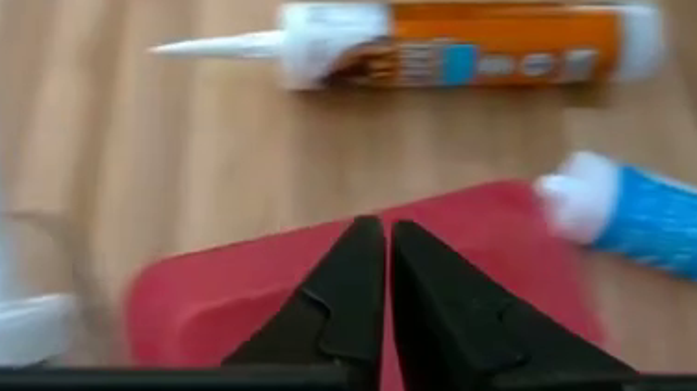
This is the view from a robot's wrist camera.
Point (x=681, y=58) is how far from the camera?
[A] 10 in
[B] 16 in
B
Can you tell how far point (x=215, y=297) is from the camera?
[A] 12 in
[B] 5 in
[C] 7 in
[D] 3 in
A
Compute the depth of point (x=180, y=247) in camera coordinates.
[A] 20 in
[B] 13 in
B
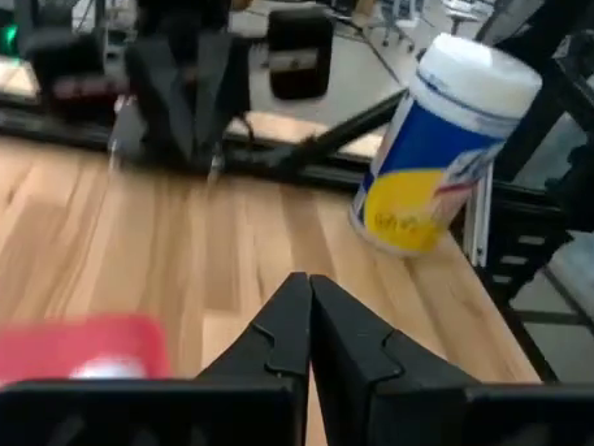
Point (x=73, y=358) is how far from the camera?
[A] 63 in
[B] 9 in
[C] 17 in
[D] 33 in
B
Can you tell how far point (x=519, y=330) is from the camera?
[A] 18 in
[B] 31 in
A
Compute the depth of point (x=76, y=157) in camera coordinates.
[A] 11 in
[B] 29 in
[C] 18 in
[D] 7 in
C
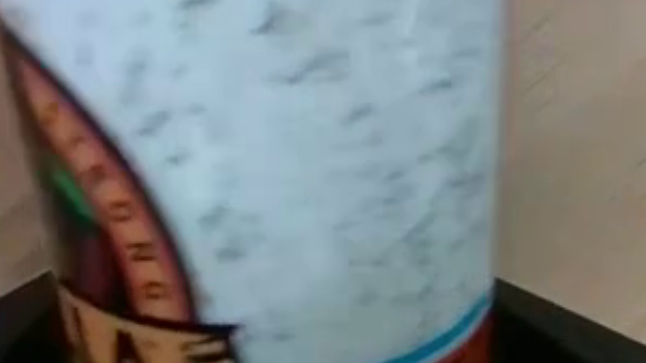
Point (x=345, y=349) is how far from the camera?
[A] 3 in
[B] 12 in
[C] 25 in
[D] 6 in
A
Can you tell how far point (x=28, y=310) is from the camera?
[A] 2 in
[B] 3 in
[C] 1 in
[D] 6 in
B
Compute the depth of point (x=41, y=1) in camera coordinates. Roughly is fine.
2 in
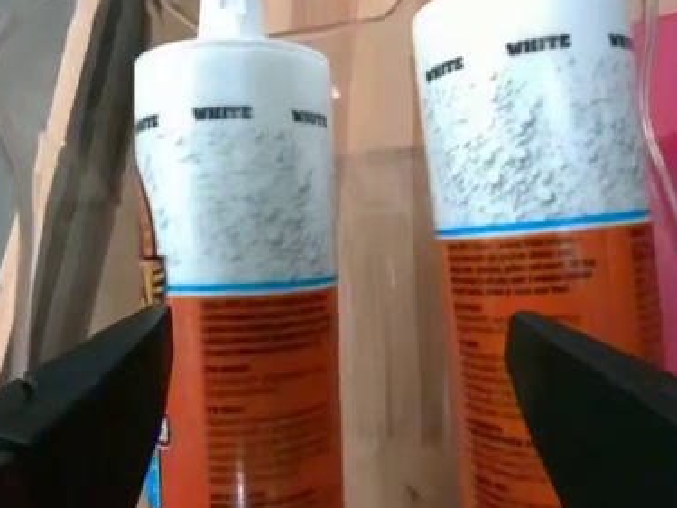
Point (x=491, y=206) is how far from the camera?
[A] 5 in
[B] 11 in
A
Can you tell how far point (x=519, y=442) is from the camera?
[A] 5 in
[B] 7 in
A
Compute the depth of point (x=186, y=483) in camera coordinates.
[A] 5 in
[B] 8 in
A
